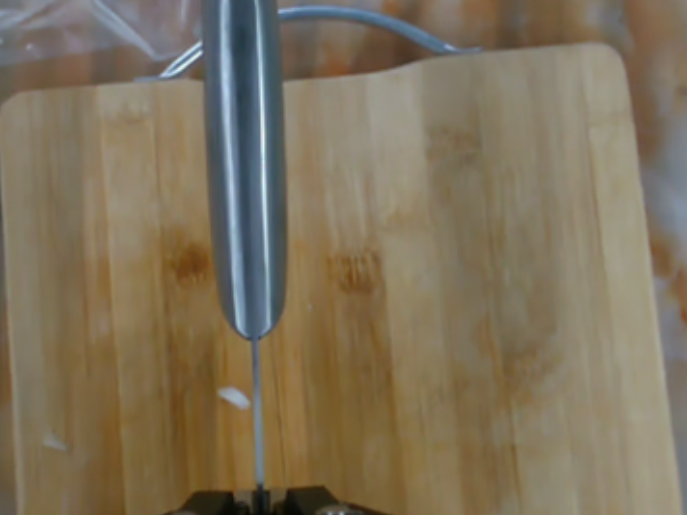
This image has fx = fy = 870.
I want to know how far the surface at (x=253, y=197) is from the camera.

around 16.5 centimetres

So how far away from us is the knife @ (x=244, y=143) in this picture?

around 16.3 centimetres

distance from camera to the surface at (x=554, y=255)?

around 33.0 centimetres

Kindly provide the distance between the surface at (x=122, y=440) and the knife @ (x=244, y=143).

around 18.2 centimetres

Find the distance between the surface at (x=193, y=103) and the camera.

around 32.6 centimetres

What's the depth to the surface at (x=523, y=510)?

around 31.9 centimetres

More than 20 centimetres between the camera and the surface at (x=350, y=218)?

yep

What's the camera's distance to the surface at (x=122, y=440)?

around 31.0 centimetres

